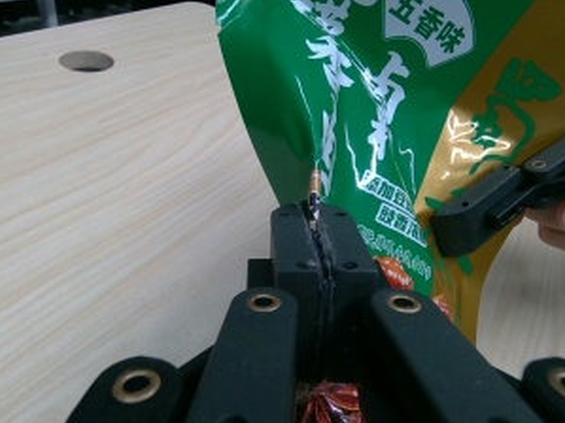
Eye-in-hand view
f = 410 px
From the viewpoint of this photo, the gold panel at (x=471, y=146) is 18.6 cm away.
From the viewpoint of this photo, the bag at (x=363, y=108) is 14.3 cm away.
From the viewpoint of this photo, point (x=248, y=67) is 12.0 cm away.
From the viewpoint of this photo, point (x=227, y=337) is 6.2 cm away.
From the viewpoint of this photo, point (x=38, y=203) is 25.4 cm away.
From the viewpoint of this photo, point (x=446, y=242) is 18.4 cm away.
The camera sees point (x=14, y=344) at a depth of 18.9 cm.
